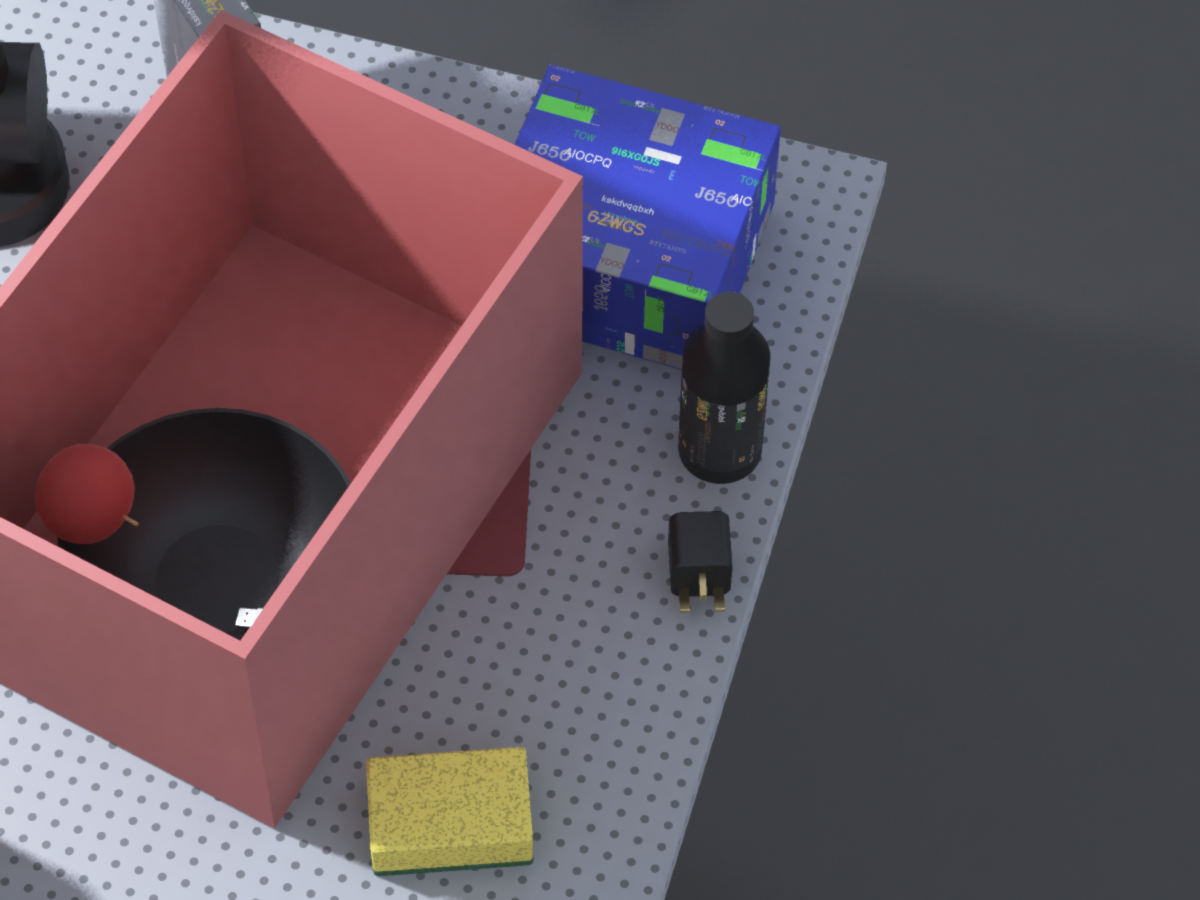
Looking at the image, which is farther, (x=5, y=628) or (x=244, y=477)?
(x=244, y=477)

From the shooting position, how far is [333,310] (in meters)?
2.262

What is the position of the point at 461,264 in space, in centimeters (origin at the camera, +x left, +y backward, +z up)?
(9.0, -219.3, 12.0)

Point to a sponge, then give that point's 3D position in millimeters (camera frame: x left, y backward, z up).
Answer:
[449,811], at (90, -2035, -217)

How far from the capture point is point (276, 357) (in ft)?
7.355

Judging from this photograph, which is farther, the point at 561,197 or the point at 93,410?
the point at 93,410

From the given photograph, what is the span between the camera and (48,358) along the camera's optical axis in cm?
209.3

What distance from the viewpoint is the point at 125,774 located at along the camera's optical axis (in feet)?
6.850

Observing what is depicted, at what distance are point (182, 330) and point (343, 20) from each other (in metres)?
1.056

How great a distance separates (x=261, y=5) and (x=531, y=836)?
1428 mm

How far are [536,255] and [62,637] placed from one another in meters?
0.362

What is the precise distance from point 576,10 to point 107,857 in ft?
4.611

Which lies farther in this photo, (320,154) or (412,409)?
(320,154)

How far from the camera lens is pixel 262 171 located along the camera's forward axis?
2.233 metres

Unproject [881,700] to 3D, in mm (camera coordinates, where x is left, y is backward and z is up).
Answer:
(-239, -2874, -212)

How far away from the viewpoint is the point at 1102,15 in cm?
326.3

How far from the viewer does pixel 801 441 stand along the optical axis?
222.1cm

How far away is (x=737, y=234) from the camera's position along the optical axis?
219.2 cm

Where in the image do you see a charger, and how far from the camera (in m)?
(700, 557), 2.123 m
